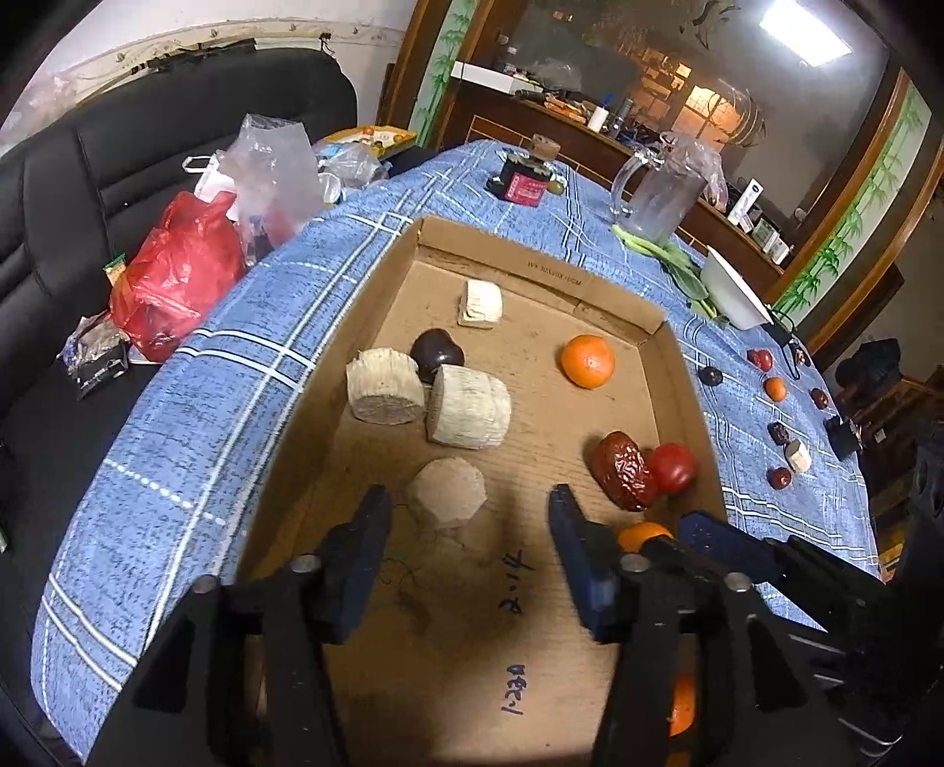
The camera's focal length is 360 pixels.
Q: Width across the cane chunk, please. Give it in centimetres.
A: about 2.7 cm
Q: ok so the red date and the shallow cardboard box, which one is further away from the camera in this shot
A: the shallow cardboard box
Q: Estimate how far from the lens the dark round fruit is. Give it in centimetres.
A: about 17.2 cm
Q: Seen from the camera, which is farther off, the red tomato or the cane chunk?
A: the red tomato
